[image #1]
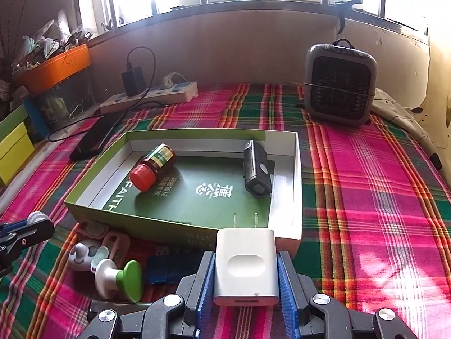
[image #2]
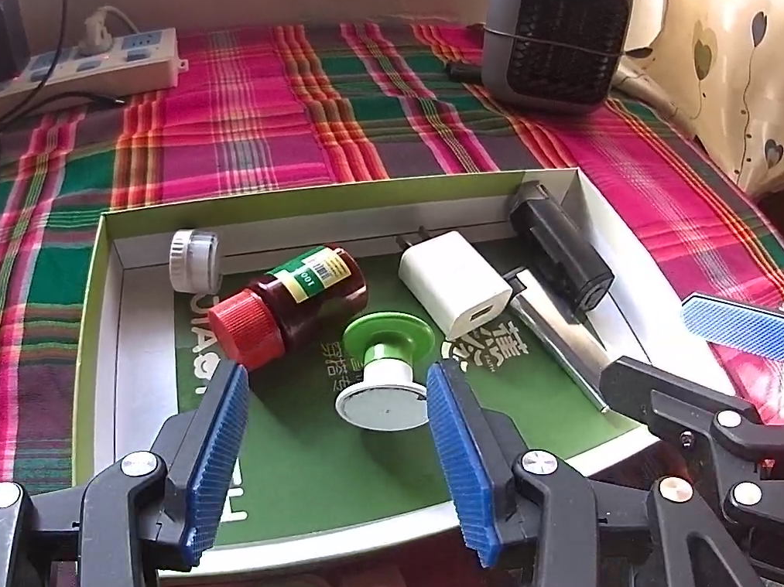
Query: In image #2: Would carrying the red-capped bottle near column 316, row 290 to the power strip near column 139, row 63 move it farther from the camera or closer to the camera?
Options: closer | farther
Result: farther
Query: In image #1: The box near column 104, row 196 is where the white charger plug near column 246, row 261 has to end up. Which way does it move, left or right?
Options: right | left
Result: left
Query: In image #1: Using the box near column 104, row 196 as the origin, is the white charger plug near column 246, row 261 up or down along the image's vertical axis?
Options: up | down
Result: down
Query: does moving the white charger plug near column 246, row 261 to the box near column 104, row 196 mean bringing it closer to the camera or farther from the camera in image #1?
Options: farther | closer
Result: farther
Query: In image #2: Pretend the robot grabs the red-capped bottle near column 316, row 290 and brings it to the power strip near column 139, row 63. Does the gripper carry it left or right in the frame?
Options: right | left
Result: left
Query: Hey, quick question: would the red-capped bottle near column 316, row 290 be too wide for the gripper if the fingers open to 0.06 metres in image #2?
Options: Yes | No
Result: No
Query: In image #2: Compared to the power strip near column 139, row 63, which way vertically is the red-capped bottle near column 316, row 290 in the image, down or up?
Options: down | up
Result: down
